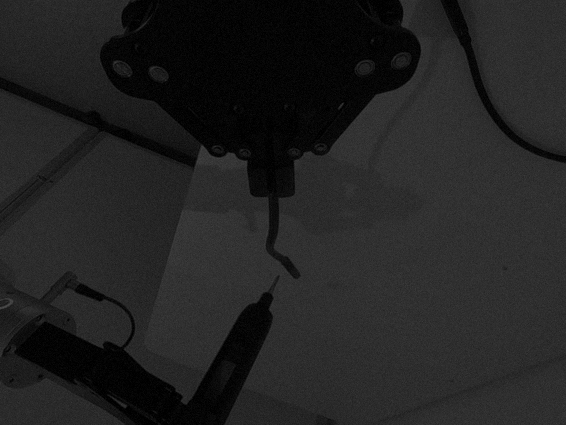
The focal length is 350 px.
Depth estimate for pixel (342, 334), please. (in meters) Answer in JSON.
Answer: {"value_m": 0.521}
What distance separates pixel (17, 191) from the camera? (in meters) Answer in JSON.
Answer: {"value_m": 0.862}
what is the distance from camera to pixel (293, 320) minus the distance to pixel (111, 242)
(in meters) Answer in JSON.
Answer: {"value_m": -0.364}
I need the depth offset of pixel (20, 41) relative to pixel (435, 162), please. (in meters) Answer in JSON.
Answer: {"value_m": 0.719}
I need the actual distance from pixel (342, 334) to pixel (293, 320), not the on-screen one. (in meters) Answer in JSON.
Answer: {"value_m": 0.077}
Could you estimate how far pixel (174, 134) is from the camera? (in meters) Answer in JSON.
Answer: {"value_m": 1.140}
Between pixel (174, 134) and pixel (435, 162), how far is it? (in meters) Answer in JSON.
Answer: {"value_m": 0.997}
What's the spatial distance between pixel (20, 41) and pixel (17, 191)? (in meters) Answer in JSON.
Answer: {"value_m": 0.481}
